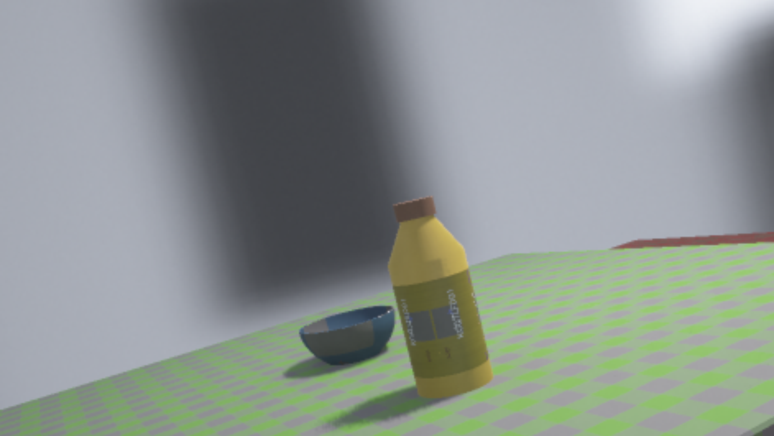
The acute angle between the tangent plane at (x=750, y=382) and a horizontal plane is 0 degrees.
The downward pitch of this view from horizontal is 2 degrees.
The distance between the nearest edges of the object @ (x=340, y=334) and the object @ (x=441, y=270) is 5 inches.
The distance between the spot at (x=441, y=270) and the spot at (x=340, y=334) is 8 inches.
